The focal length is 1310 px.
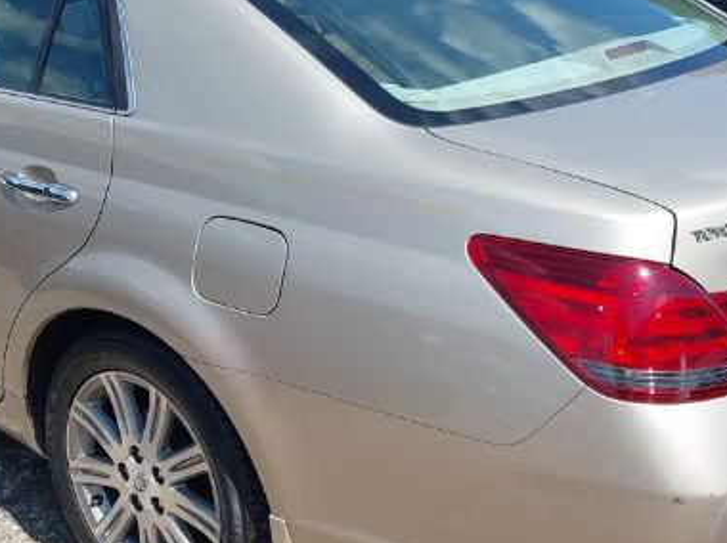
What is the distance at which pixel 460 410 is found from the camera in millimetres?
2353

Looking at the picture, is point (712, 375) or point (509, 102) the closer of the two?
point (712, 375)

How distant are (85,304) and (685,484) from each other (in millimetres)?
1340

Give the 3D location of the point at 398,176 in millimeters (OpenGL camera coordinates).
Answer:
(65, 177, -2442)

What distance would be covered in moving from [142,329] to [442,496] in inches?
31.4

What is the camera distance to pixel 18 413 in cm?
327

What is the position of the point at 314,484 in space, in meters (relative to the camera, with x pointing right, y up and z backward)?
(-0.10, -0.42, -2.60)

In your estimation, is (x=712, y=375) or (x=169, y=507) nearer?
(x=712, y=375)

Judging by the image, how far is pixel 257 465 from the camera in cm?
268

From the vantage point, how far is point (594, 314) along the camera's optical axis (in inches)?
88.6

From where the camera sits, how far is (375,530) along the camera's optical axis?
100 inches

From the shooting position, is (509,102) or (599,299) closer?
(599,299)

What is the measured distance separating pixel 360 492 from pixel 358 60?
0.89 metres

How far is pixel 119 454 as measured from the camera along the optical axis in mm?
3012

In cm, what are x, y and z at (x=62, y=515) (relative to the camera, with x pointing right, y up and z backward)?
(-83, -67, -355)

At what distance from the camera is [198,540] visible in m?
2.94

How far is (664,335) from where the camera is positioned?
7.36ft

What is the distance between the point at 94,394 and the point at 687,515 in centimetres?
142

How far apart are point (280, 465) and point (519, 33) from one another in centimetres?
114

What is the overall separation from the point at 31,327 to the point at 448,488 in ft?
3.82

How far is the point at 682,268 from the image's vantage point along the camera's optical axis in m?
2.26
